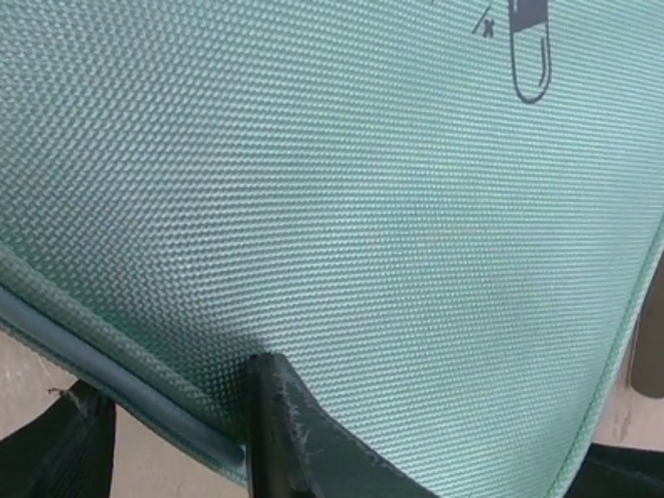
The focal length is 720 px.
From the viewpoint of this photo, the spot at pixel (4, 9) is 4.1 inches away.
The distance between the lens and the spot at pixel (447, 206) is 7.0 inches.
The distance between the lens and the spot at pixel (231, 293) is 5.4 inches.
